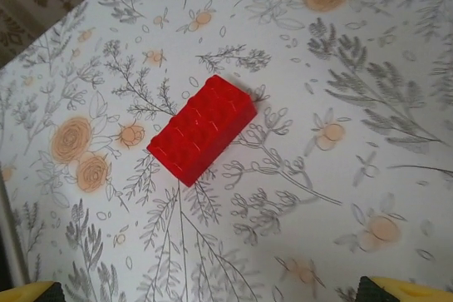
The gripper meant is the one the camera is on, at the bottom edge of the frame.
Counting only the direction the gripper points, the small red lego at pixel x=196, y=136 is ahead of the jaw tips by 11.0 centimetres.
Taken left-right from the claw, the small red lego at pixel x=196, y=136 is located 0.6 centimetres left.
The end-effector-frame vertical offset from the gripper line to the small red lego at pixel x=196, y=136 comes out to 1.0 centimetres up.
